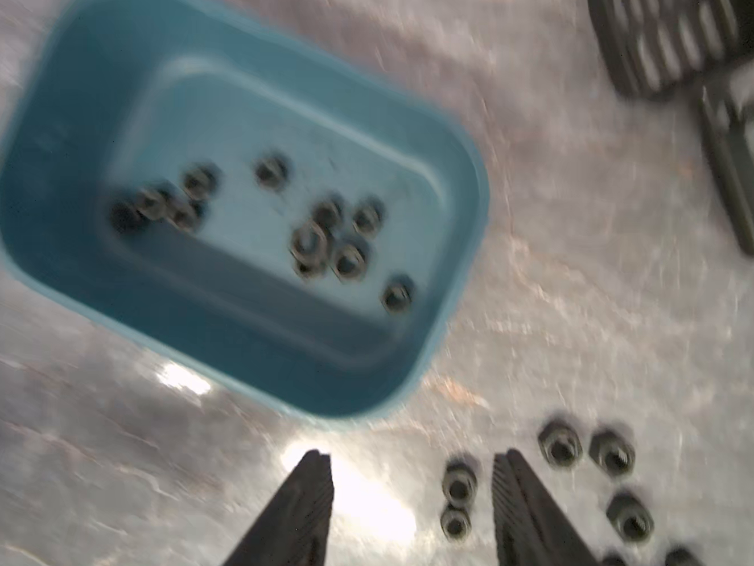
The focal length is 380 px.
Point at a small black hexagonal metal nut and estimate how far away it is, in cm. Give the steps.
Position in the image: (612, 455)
Edge pixels: (593, 435), (631, 471)
Apparent size = √((631 - 593)² + (471 - 435)²) = 52 px
Actual size ≈ 3.3 cm
Depth = focal length · actual size / apparent size = 380 · 3.3 / 52 = 24.1 cm
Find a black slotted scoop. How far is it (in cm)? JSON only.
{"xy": [680, 1], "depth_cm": 23.6}
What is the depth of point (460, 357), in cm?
25.7
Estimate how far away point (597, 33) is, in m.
0.26
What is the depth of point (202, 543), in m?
0.26
